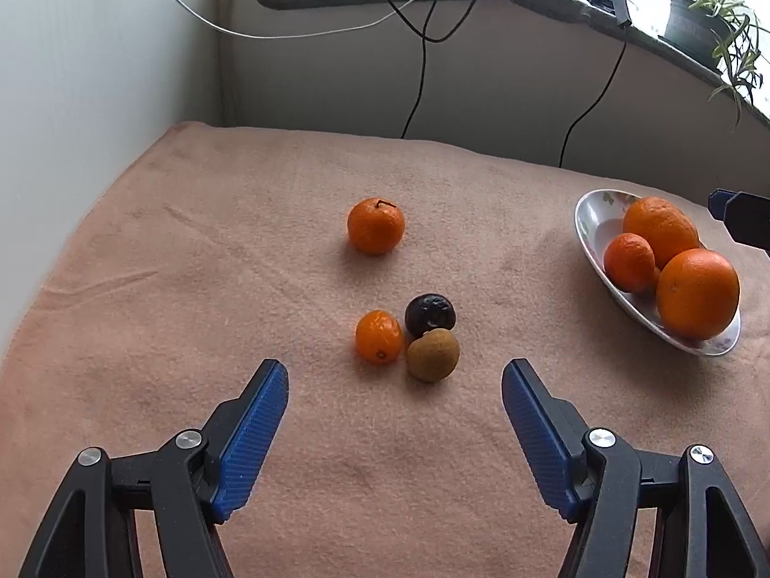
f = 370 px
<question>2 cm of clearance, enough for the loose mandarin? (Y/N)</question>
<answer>N</answer>
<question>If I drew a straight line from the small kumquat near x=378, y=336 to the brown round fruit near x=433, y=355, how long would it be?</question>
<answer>around 2.8 cm</answer>
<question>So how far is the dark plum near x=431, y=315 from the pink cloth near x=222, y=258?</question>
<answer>around 13.6 cm</answer>
